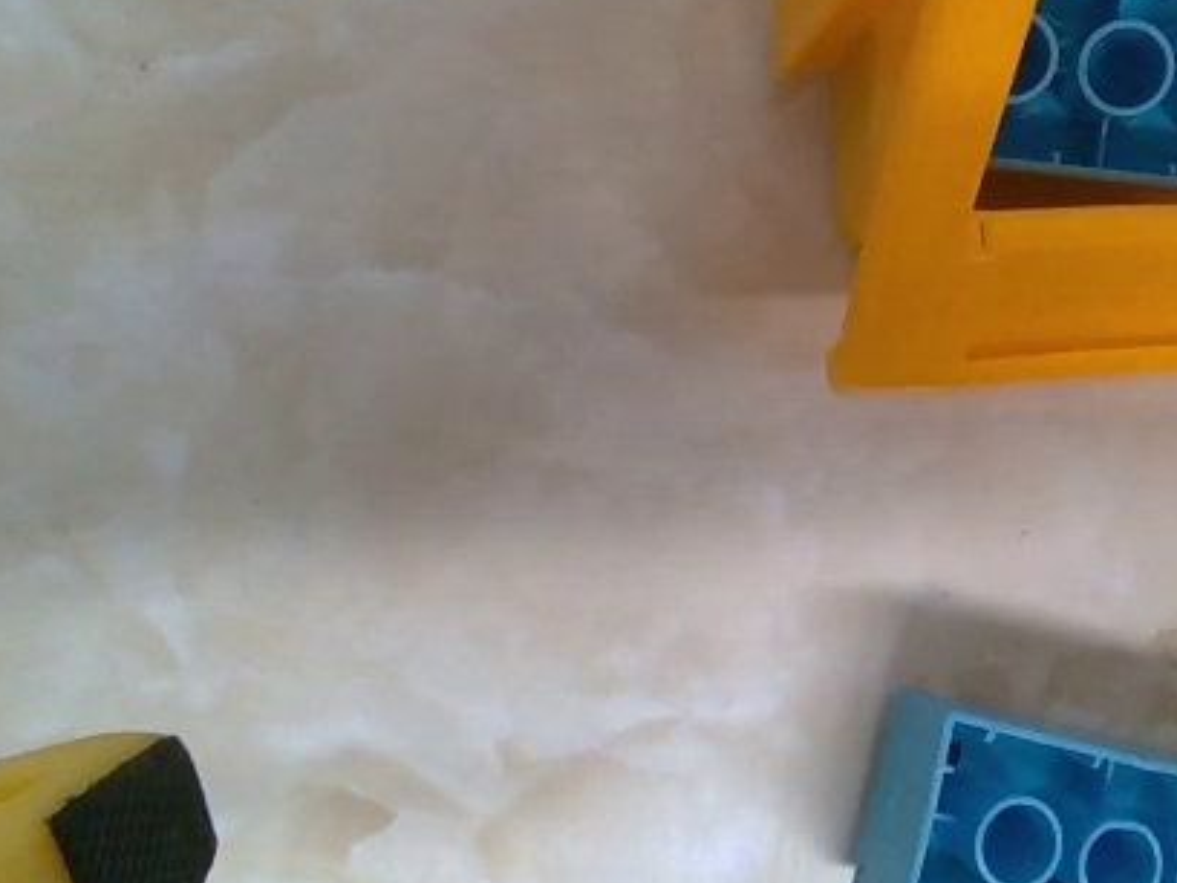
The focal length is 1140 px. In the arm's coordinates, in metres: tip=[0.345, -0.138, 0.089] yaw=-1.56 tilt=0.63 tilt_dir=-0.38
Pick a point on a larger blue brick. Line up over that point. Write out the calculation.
Larger blue brick: at (1028, 849)
Where the gripper would land: (618, 676)
Gap right in the picture ≈ 0.056 m
Gap up in the picture ≈ -0.023 m
Picture right, in the arm's axes = (cos(yaw), sin(yaw)) = (cos(-1.56), sin(-1.56)) = (0.011, -1.000)
Picture up, in the arm's axes = (-sin(yaw), cos(yaw)) = (1.000, 0.011)
Move = gap right × picture right + gap up × picture up = 0.056 × (0.011, -1.000) + (-0.023) × (1.000, 0.011) = (-0.022, -0.056) m
Goal = tip + move = (0.345, -0.138) + (-0.022, -0.056) = (0.323, -0.194) m
Distance to move = √((-0.022)² + (-0.056)²) = 0.060 m
Lined up to begin with (within 0.02 m)? 0.060 ≥ 0.02, so no
